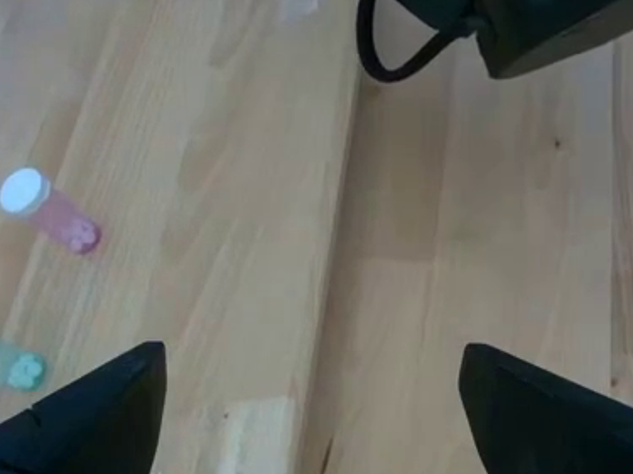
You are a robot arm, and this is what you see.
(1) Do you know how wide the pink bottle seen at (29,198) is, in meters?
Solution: 0.024m
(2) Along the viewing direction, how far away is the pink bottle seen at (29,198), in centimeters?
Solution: 29.1cm
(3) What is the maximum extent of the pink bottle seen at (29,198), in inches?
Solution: 2.6in
